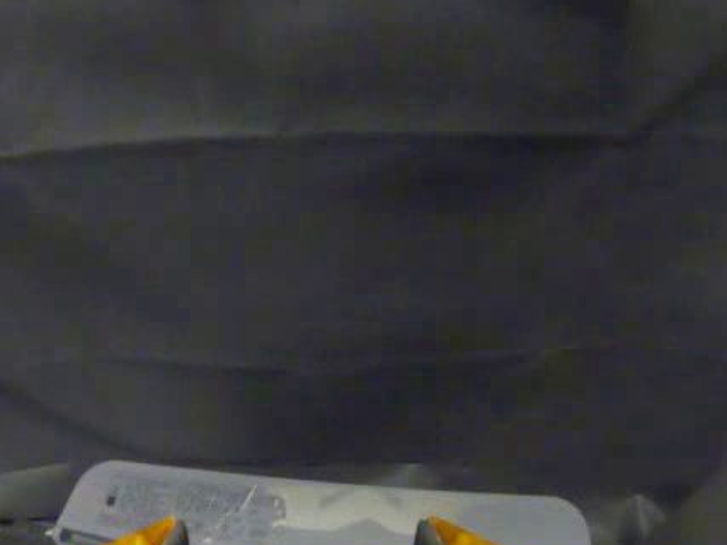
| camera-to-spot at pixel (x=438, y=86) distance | 16 inches. |
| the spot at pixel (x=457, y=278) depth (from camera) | 22 inches. |
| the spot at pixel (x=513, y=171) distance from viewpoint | 18 inches. |
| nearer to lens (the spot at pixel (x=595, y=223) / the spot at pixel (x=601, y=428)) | The spot at pixel (x=595, y=223). |
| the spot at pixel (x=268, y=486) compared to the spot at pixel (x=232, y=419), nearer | The spot at pixel (x=268, y=486). |
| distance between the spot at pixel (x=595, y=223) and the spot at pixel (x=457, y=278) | 6 inches. |
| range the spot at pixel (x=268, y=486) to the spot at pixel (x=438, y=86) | 14 inches. |
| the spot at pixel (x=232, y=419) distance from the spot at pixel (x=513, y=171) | 20 inches. |
